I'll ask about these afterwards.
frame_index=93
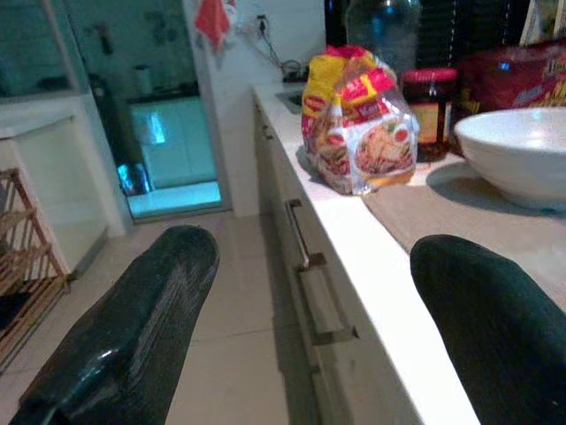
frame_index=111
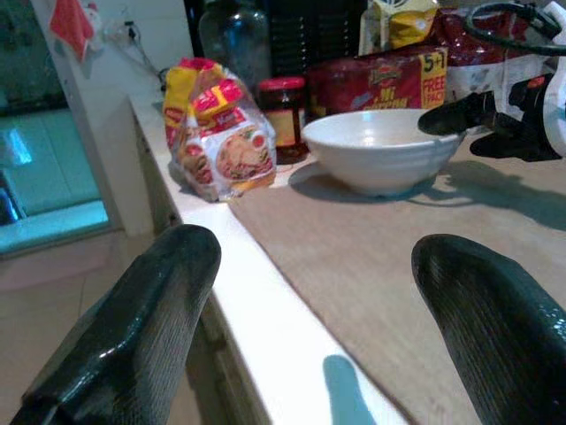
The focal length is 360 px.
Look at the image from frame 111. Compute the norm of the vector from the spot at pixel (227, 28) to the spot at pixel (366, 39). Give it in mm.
about 266 millimeters
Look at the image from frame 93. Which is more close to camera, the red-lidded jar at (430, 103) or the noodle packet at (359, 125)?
the noodle packet
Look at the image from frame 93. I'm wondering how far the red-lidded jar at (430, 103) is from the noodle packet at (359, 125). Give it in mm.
about 121 millimeters
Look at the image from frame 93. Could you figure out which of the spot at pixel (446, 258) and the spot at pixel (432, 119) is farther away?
the spot at pixel (432, 119)
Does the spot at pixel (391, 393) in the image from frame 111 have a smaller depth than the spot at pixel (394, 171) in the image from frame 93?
yes
